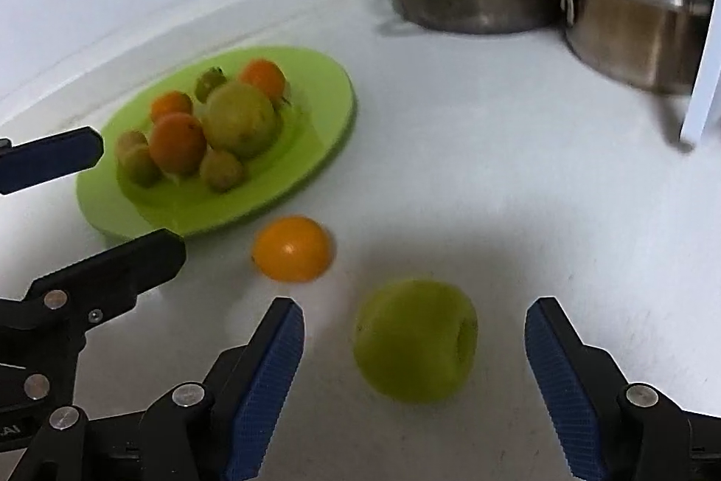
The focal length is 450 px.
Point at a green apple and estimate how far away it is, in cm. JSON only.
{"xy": [416, 339], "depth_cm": 14.8}
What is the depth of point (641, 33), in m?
0.293
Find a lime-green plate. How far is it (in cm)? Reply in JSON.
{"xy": [321, 119], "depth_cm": 30.2}
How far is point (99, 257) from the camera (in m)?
0.108
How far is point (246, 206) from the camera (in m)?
0.239
